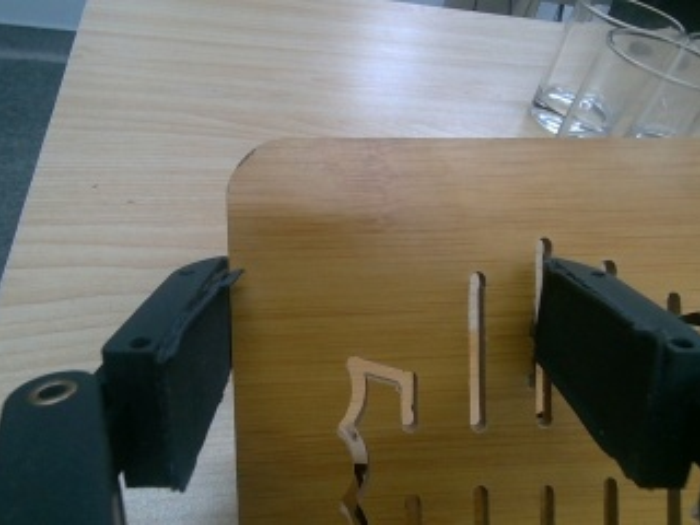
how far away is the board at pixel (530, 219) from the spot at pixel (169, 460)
7.8 cm
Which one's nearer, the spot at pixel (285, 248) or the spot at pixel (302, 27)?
the spot at pixel (285, 248)
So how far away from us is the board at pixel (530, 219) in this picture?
9.7 cm
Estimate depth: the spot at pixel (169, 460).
6.7 cm
